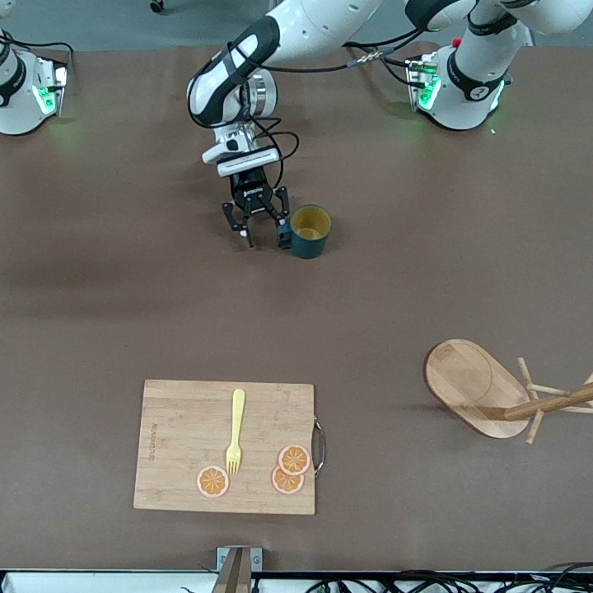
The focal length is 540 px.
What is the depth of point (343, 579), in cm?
95.4
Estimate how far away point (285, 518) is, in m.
0.981
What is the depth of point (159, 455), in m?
1.013
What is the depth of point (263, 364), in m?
1.085
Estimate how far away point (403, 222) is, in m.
1.194
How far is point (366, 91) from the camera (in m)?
1.319
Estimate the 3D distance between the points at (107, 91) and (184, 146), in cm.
25.6
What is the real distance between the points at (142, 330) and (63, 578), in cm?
47.2
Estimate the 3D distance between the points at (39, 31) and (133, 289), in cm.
188.8
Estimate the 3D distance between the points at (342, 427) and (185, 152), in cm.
70.3
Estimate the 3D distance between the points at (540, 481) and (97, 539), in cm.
81.5
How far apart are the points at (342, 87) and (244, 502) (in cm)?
98.2
